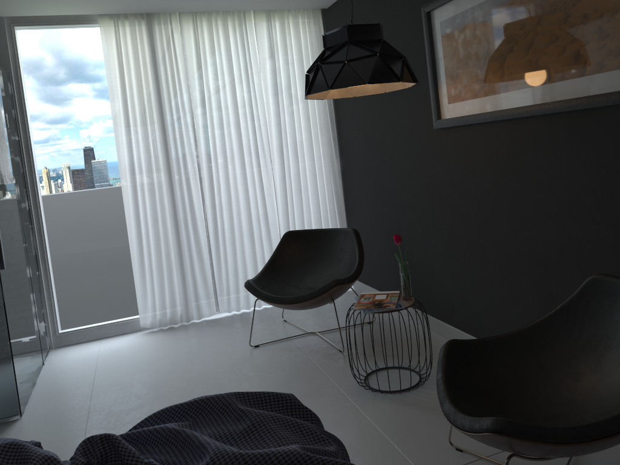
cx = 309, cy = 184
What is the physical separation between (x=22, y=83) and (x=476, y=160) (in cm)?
331

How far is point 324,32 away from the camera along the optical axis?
4721 millimetres

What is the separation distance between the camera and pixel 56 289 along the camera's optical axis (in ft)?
13.6

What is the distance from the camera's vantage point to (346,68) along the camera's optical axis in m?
2.54

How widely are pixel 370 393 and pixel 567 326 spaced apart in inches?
43.5

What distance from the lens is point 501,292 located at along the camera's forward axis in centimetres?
284

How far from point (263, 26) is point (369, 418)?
3208mm

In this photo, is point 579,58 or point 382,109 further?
point 382,109

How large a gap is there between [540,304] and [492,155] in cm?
77

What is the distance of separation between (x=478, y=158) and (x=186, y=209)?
95.9 inches

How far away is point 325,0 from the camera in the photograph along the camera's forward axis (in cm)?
433

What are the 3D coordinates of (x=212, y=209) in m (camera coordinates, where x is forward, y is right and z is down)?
(4.39, -0.80, 0.20)

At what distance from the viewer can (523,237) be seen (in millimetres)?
2623

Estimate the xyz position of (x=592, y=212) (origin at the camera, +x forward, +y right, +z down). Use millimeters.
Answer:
(2208, 1166, 113)

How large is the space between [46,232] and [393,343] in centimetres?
274

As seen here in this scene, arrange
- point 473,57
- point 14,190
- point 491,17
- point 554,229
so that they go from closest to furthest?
point 554,229
point 491,17
point 473,57
point 14,190

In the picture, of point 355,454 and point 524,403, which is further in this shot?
point 355,454

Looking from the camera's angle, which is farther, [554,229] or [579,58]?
[554,229]

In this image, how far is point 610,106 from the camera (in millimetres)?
2065

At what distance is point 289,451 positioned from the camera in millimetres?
1209

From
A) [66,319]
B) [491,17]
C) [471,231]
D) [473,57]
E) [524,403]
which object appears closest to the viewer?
[524,403]

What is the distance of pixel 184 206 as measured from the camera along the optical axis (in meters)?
4.33

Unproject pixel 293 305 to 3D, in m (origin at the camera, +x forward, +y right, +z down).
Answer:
(3.40, -0.10, 0.77)
